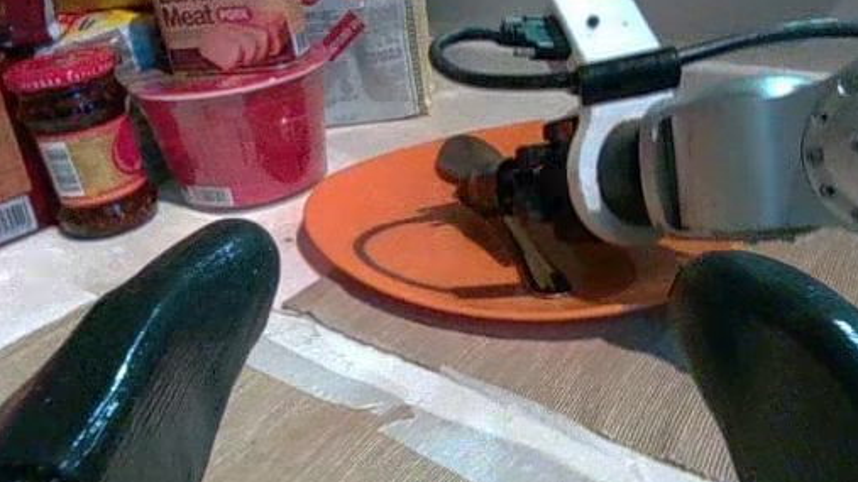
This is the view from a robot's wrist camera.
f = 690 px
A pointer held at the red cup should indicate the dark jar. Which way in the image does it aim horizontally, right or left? Left.
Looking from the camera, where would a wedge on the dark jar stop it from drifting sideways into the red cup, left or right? Right.
